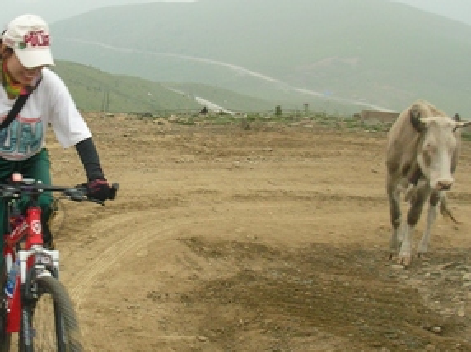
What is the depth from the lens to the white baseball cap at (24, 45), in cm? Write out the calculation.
Opposite edges: (27, 13), (27, 69)
True size across the line of sight ≈ 22.3 cm
Apparent size = 69 − 13 = 56 px
Focal length ≈ 1000 px
Distance from the camera = focal length × true size ÷ apparent size = 1000 × 22.3 ÷ 56 = 398.2 cm
